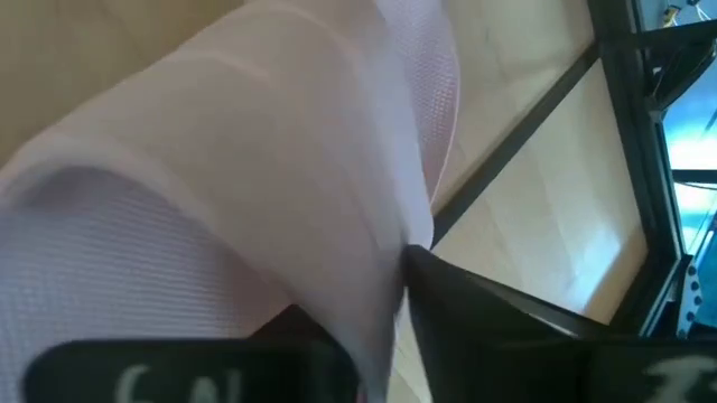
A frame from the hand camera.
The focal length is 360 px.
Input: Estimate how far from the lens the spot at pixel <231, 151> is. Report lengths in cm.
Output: 8.7 centimetres
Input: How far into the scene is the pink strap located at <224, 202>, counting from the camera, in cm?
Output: 8.5 centimetres
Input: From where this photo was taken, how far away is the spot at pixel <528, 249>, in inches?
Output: 8.6 inches
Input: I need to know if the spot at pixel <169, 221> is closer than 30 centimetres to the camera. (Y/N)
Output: Y
